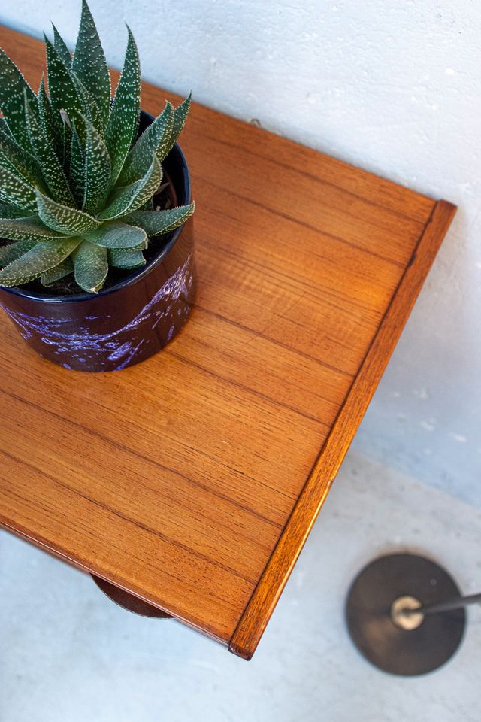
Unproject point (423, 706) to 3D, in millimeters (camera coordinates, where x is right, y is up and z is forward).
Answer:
(357, -673, 1260)

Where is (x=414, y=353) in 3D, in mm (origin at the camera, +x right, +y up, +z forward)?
(289, 12, 1075)

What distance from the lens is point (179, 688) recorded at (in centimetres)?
126

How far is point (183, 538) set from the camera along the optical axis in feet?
1.98

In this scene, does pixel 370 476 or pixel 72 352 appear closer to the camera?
pixel 72 352

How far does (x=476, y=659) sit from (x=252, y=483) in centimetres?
94

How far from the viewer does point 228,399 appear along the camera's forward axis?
664 millimetres

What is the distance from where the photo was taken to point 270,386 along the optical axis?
0.67 metres

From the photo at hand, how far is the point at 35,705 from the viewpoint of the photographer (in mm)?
1229

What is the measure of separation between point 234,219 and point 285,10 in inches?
8.6

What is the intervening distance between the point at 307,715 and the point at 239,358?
90 centimetres

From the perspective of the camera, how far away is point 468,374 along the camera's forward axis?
104cm

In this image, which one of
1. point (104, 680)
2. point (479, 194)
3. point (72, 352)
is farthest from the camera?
point (104, 680)

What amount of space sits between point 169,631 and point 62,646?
211mm

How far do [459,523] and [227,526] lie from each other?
95 cm

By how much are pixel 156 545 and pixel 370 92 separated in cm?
52

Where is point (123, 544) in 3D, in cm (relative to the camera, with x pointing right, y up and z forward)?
(-11, -17, 60)

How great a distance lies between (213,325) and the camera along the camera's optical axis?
0.70 metres

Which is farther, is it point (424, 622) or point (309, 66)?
point (424, 622)

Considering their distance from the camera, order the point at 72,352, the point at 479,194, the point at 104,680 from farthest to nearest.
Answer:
the point at 104,680
the point at 479,194
the point at 72,352

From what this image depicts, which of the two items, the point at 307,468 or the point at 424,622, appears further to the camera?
the point at 424,622

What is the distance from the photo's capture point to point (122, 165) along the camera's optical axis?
0.54m

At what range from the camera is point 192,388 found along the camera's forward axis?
0.67m
